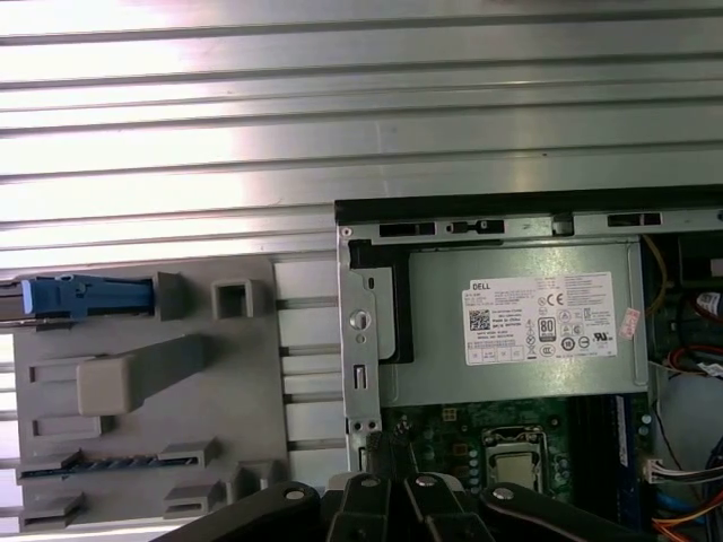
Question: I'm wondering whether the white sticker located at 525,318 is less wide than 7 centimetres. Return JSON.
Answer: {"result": true}

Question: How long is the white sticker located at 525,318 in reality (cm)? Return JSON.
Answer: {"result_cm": 7.6}

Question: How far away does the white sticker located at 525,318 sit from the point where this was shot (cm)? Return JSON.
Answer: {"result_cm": 22.3}

